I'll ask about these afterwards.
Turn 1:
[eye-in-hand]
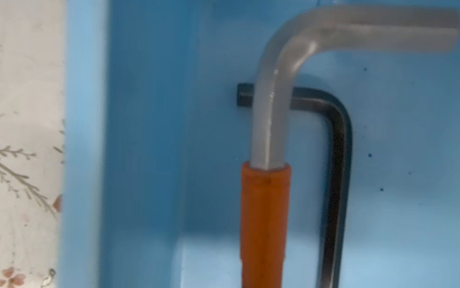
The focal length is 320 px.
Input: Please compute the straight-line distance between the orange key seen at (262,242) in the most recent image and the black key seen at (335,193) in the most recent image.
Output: 6.2 centimetres.
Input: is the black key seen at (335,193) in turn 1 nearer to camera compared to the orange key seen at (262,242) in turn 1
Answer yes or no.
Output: No.
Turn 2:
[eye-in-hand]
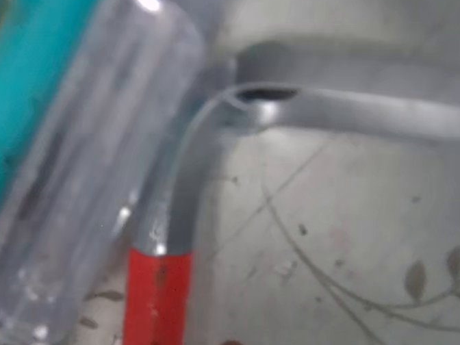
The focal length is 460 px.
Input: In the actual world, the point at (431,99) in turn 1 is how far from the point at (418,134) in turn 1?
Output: 1.3 centimetres.
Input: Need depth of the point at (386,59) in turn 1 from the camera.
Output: 12.1 centimetres.
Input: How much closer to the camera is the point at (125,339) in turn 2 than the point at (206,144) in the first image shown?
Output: 4.9 centimetres.
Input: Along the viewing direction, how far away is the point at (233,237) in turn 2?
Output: 8.2 centimetres.
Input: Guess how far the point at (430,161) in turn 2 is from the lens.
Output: 8.7 centimetres.
